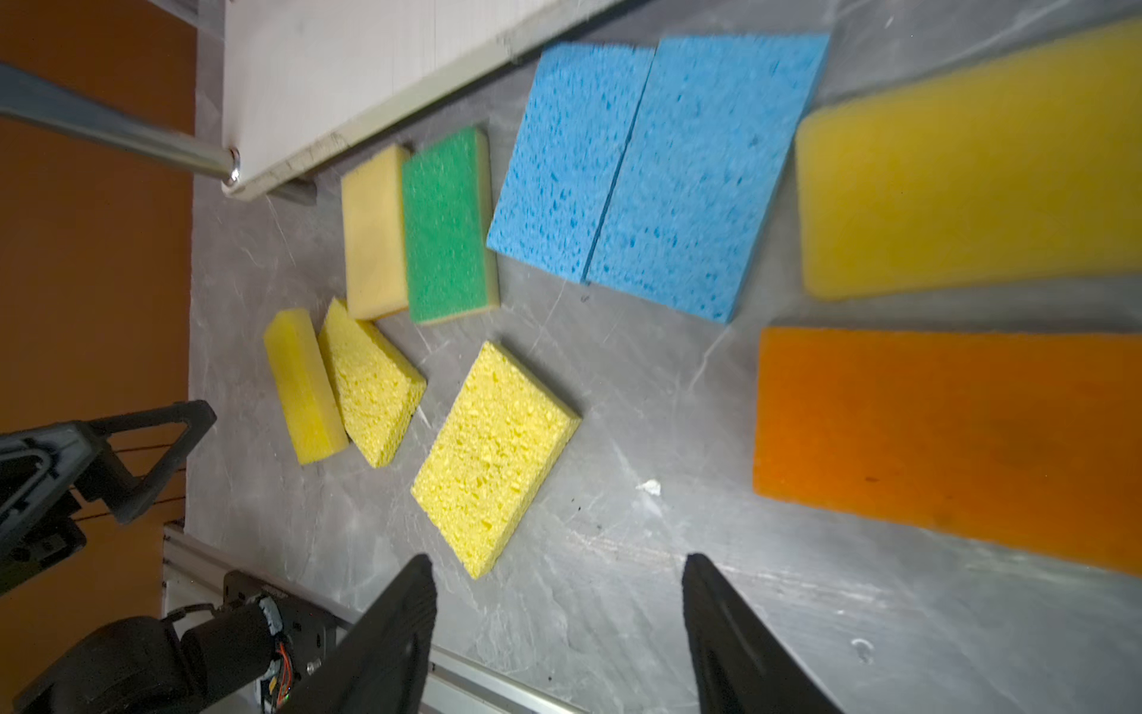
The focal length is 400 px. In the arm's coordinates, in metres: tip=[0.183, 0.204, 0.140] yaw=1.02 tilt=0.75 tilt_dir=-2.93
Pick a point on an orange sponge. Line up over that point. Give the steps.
Orange sponge: pixel (945, 432)
Where the gripper would land: (690, 461)
Gap right in the picture ≈ 0.093 m
Gap up in the picture ≈ 0.023 m
Picture right, in the arm's axes = (cos(yaw), sin(yaw)) = (cos(1.02), sin(1.02)) = (0.523, 0.852)
Picture up, in the arm's axes = (-sin(yaw), cos(yaw)) = (-0.852, 0.523)
Move = gap right × picture right + gap up × picture up = 0.093 × (0.523, 0.852) + 0.023 × (-0.852, 0.523) = (0.029, 0.091) m
New position = tip + move = (0.183, 0.204) + (0.029, 0.091) = (0.212, 0.295) m
Length of the move = √(0.029² + 0.091²) = 0.096 m
Already lined up (within 0.02 m)? 0.096 ≥ 0.02, so no
